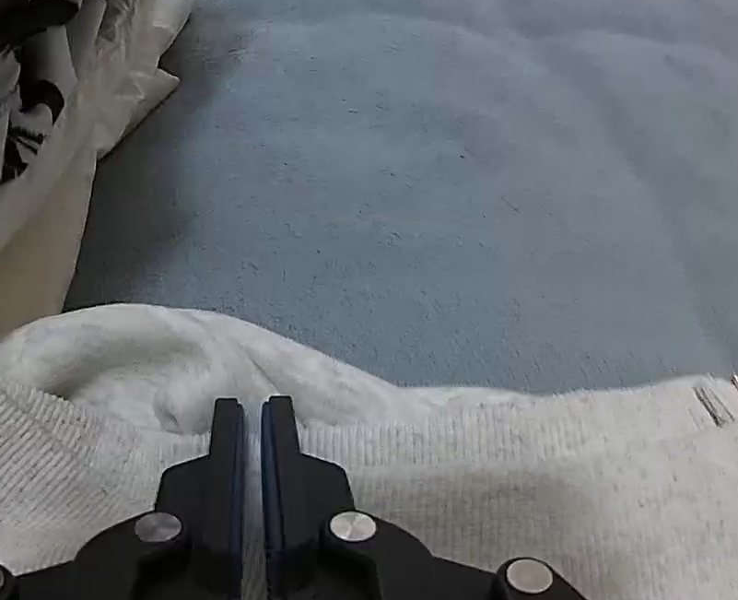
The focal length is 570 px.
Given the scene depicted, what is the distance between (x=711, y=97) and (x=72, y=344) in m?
0.301

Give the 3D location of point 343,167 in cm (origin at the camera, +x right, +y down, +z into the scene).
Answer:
(-0.8, -4.5, 18.9)

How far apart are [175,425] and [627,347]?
120 mm

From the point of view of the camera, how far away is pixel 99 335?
0.377ft

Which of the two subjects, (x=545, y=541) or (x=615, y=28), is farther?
(x=615, y=28)

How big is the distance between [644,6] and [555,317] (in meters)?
0.266

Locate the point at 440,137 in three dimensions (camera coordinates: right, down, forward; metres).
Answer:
(0.028, -0.058, 0.202)

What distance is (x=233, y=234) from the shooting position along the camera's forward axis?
0.168m

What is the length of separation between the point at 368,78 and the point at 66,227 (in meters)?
0.136

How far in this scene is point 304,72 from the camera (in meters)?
0.222

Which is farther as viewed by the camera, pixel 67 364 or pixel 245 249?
pixel 245 249

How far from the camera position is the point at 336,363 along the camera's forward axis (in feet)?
0.427

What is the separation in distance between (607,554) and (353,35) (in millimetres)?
229

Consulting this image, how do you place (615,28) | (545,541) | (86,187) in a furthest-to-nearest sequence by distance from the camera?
(615,28)
(86,187)
(545,541)

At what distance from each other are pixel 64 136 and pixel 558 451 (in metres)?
0.148

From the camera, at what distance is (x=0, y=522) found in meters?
0.090

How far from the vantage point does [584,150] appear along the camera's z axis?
204mm

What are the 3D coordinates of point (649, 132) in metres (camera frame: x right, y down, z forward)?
(0.124, -0.068, 0.215)

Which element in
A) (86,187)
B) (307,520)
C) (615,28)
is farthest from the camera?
(615,28)

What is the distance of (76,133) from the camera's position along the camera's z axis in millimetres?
142

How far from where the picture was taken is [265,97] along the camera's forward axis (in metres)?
0.210

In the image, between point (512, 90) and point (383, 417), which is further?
point (512, 90)

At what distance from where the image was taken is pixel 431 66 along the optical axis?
0.754 ft
